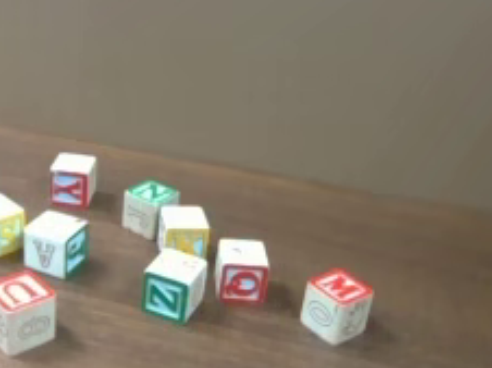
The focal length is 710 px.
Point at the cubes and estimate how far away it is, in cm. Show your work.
Location: (18, 310)
Opposite edges: (18, 273), (18, 353)
Span in pixels = 353 - 273 = 80 px
True span ~ 4.4 cm
Distance = focal length * true span / span in pixels = 710 * 4.4 / 80 = 39.1 cm
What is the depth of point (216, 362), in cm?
39.9
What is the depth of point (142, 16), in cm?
60.6
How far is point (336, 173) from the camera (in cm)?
63.2
